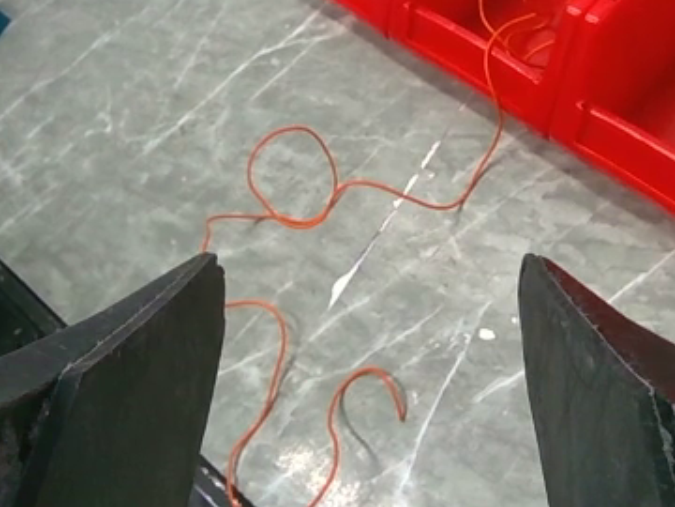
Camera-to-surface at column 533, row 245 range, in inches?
14.5
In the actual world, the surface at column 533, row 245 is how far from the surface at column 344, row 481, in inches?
5.9
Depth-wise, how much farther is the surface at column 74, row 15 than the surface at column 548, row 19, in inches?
8.5
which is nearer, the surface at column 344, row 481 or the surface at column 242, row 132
surface at column 344, row 481
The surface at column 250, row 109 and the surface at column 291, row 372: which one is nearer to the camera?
surface at column 291, row 372
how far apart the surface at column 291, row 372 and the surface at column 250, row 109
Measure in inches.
7.2
